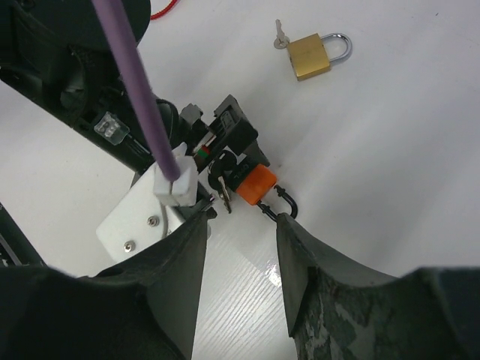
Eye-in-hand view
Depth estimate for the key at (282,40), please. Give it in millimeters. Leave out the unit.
368
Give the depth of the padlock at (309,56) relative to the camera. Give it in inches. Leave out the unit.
13.4
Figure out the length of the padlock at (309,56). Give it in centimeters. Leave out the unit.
7.6
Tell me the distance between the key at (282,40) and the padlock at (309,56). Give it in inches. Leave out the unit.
2.0
